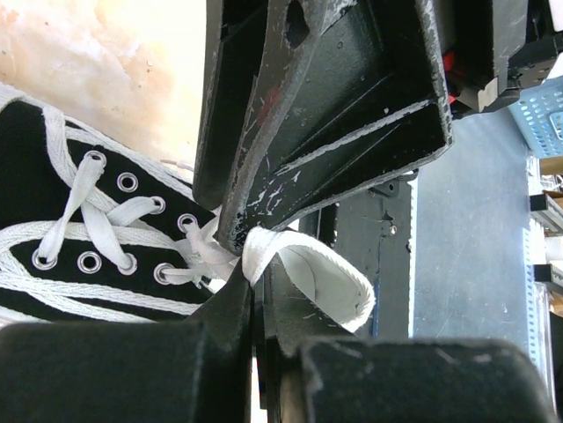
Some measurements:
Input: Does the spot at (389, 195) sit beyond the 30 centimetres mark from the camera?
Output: Yes
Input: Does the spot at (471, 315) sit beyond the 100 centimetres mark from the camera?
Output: No
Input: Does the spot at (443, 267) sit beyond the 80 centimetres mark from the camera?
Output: No
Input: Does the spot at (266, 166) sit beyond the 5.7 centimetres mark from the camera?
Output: Yes
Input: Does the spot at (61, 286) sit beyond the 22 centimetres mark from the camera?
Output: No
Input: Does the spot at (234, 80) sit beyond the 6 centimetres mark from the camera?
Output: Yes
